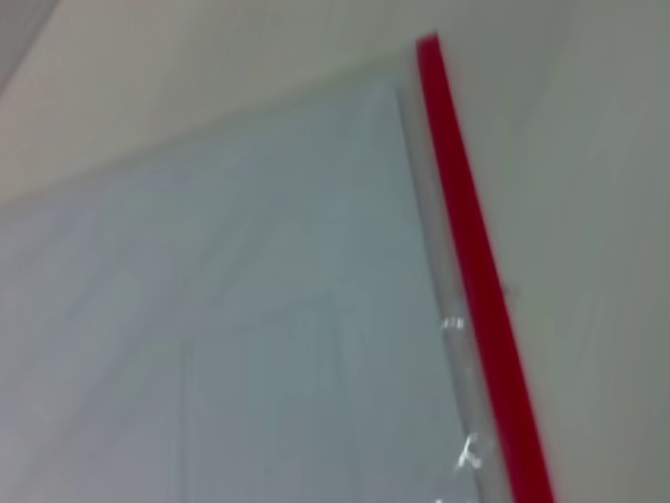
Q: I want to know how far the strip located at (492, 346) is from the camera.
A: Around 27.5 centimetres.
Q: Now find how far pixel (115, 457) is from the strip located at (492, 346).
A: Looks like 13.2 centimetres.
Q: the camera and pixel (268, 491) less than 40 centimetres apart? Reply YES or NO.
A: YES
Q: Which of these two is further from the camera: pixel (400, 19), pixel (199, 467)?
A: I'd go with pixel (400, 19).
